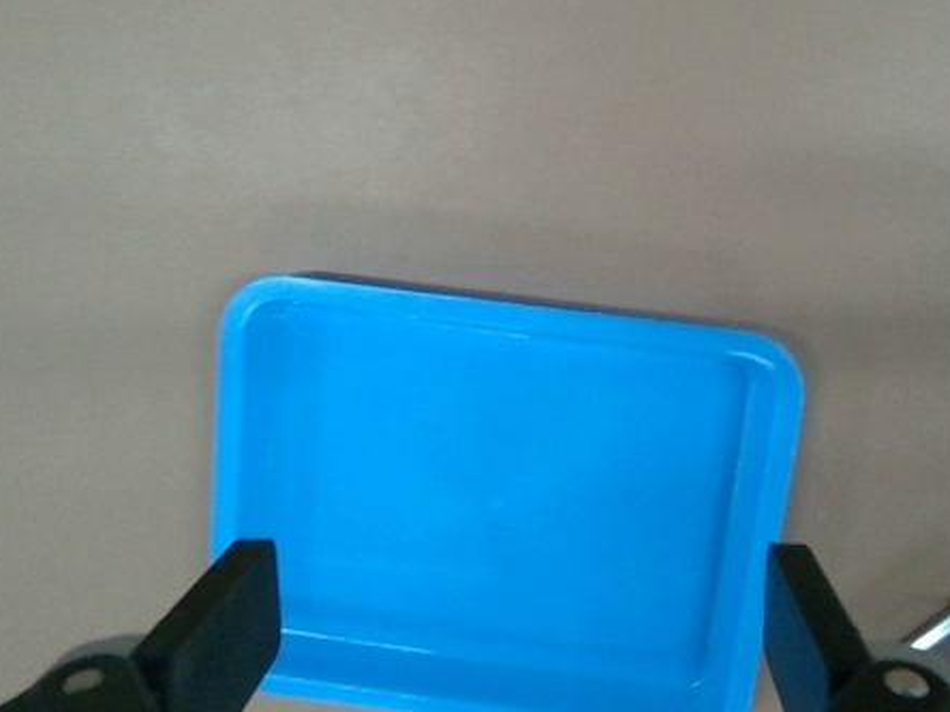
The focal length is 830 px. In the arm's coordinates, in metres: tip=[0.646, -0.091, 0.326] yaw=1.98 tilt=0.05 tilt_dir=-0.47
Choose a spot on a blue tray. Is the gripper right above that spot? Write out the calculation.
Blue tray: pixel (521, 501)
Going straight down, the gripper lands at: (576, 324)
Error right in the picture ≈ -0.038 m
Error up in the picture ≈ -0.115 m
Picture right, in the arm's axes = (cos(yaw), sin(yaw)) = (cos(1.98), sin(1.98)) = (-0.398, 0.917)
Picture up, in the arm's axes = (-sin(yaw), cos(yaw)) = (-0.917, -0.398)
Move = error right * picture right + error up * picture up = -0.038 * (-0.398, 0.917) + (-0.115) * (-0.917, -0.398) = (0.121, 0.011) m
New position = tip + move = (0.646, -0.091) + (0.121, 0.011) = (0.767, -0.080) m
Distance to move = sqrt(0.121^2 + 0.011^2) = 0.121 m
Lined up (within 0.02 m)? 0.121 >= 0.02, so no
